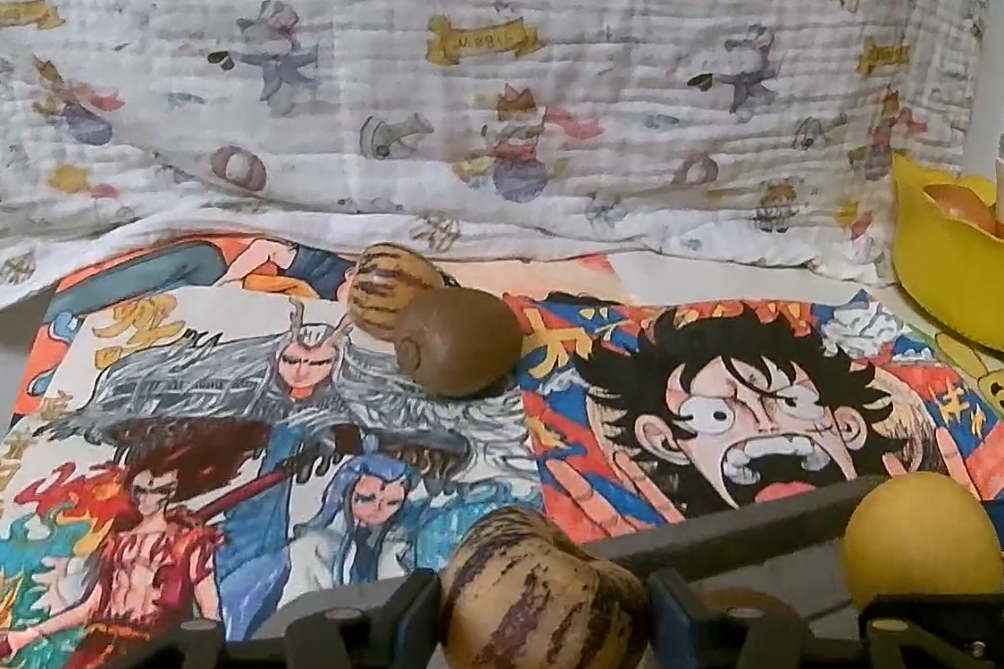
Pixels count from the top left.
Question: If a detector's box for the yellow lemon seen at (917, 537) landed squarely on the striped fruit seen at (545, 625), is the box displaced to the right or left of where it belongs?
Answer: left

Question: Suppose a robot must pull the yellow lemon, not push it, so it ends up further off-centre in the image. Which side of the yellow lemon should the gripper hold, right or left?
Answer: right

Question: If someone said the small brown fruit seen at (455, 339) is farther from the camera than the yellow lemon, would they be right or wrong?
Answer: right

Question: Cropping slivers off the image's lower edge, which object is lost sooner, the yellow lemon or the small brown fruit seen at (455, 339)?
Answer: the yellow lemon

